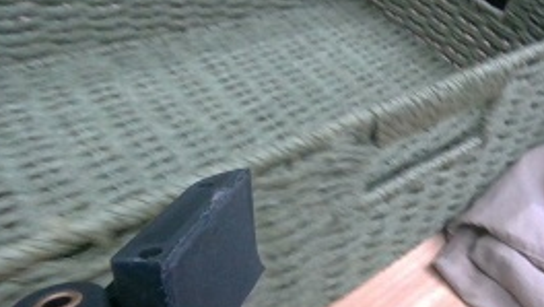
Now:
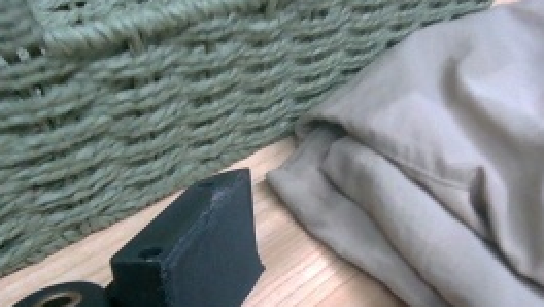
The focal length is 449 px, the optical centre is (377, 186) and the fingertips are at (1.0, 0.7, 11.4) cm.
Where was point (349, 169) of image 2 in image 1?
[491, 259]
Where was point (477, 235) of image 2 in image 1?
out of view
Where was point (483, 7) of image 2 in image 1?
out of view
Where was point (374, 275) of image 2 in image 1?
out of view
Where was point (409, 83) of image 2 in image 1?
[527, 196]
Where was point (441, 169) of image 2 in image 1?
out of view
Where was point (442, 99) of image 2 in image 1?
out of view
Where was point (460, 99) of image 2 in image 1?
out of view
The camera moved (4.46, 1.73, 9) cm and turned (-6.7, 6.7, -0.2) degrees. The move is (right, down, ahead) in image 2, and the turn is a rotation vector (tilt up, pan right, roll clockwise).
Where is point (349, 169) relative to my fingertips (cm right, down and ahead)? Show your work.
In image 1: (491, 259)
Lens distortion: small
Corrected for the turn = (491, 259) rotated by (6.7, -6.7, 0.2) degrees = (435, 205)
Parallax in x = 435 - 349 = 86 px
Pixels from centre = 435 - 377 = 58 px
Depth = (focal length * move right - pixels from centre * move ahead) / parallax = (449 * 4.46 - 58 * 9) / 86 = (2002.54 - 522) / 86 = 1480.54 / 86 = 17.2 cm
Right of the camera = (x - centre x) * depth / focal length = (349 - 377) * 17.2 / 449 = -1.1 cm
Down from the camera = (y - centre y) * depth / focal length = (169 - 186) * 17.2 / 449 = -0.7 cm
From the fingertips = (right, down, depth) - fingertips = (-1.1, -0.7, 17.2) - (1.0, 0.7, 11.4) = (-2.1, -1.4, 5.8) cm
Is that point where the fingertips would close? no
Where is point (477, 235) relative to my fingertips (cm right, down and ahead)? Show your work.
In image 1: out of view, so can't triangulate
Depth ≈ 16.7 cm
Right of the camera = (x - centre x) * depth / focal length = (477 - 377) * 16.7 / 449 = 3.7 cm
Down from the camera = (y - centre y) * depth / focal length = (235 - 186) * 16.7 / 449 = 1.8 cm
From the fingertips = (right, down, depth) - fingertips = (3.7, 1.8, 16.7) - (1.0, 0.7, 11.4) = (2.7, 1.1, 5.3) cm
Is that point where the fingertips would close? no
